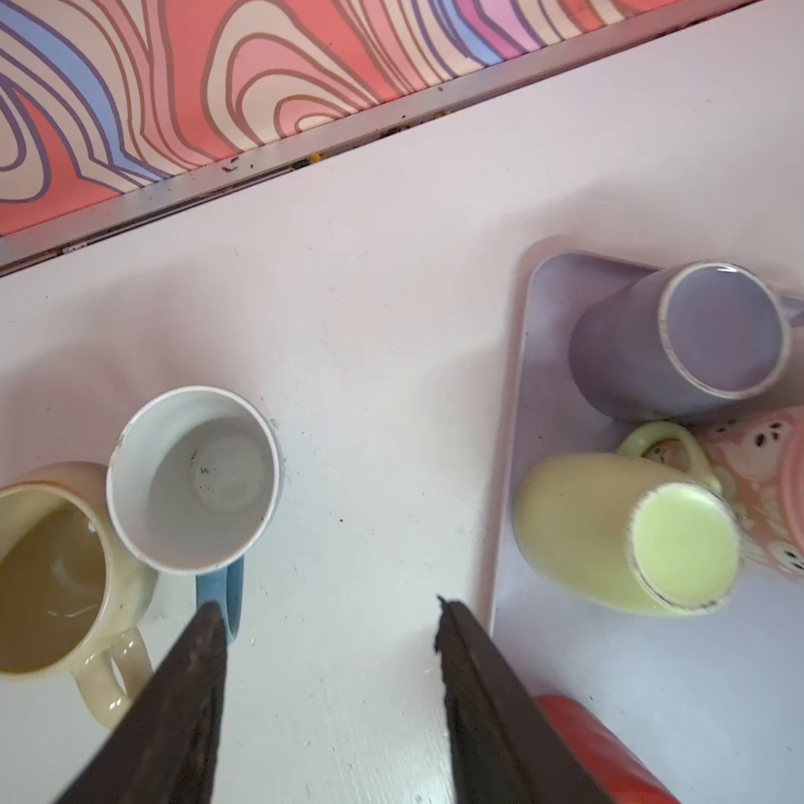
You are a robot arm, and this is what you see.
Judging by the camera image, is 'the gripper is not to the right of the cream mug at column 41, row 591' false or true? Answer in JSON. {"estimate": "false"}
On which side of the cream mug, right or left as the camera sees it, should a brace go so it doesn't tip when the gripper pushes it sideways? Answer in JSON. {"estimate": "left"}
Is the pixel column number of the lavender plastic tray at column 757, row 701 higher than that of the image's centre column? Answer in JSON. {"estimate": "yes"}
